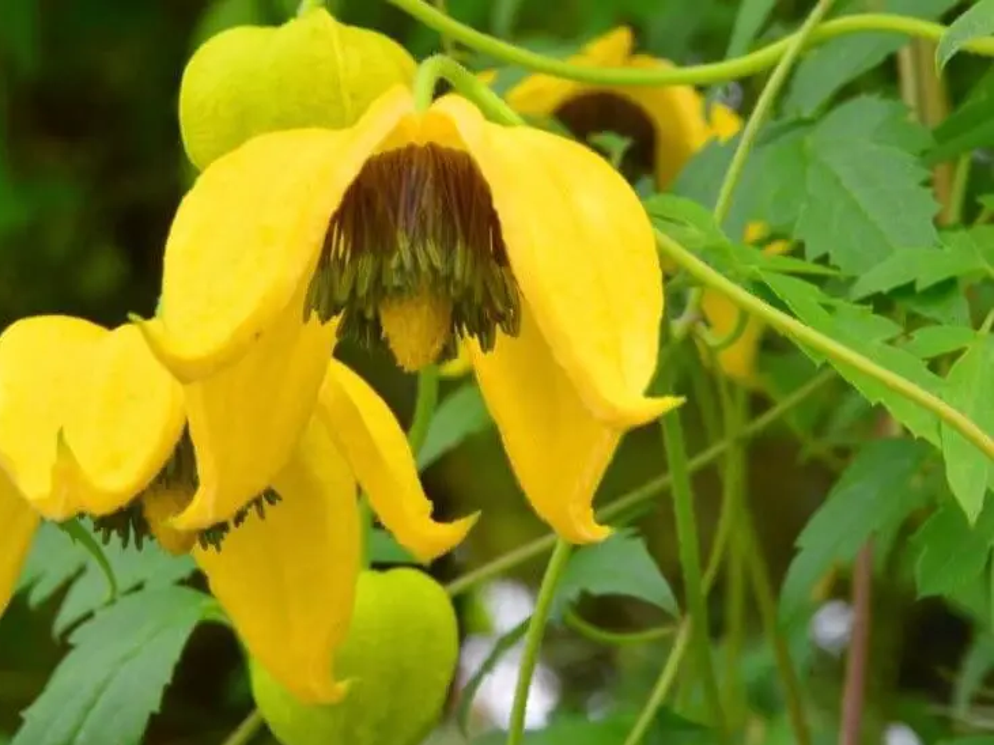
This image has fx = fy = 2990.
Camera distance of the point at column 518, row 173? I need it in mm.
236 mm
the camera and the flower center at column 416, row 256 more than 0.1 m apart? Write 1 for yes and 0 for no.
1
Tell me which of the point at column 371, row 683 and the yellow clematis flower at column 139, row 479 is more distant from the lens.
the point at column 371, row 683
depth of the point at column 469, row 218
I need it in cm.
26.2 cm
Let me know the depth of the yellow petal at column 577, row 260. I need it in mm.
233 mm
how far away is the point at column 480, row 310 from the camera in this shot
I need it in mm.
260 mm
